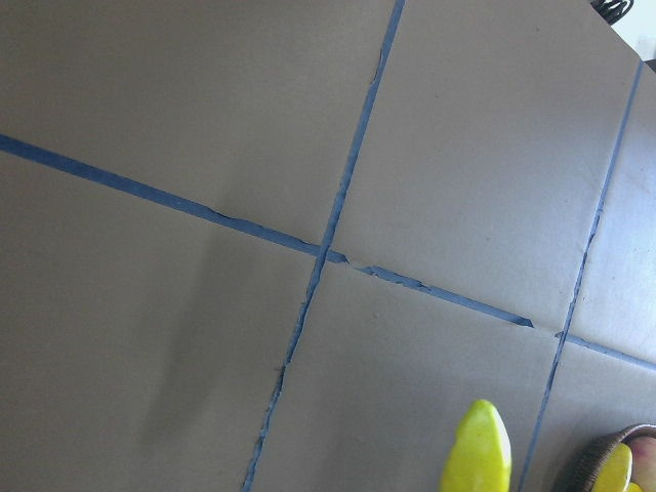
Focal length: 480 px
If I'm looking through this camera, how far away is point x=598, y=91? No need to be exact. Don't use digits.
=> sixty-two centimetres
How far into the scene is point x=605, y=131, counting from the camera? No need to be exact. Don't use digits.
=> sixty-four centimetres
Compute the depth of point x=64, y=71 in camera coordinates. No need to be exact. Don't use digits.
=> thirty-one centimetres
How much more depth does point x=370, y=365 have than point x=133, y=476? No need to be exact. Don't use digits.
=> eleven centimetres
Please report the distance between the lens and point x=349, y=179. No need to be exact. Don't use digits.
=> forty-four centimetres
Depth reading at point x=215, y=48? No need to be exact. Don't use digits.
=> thirty-six centimetres
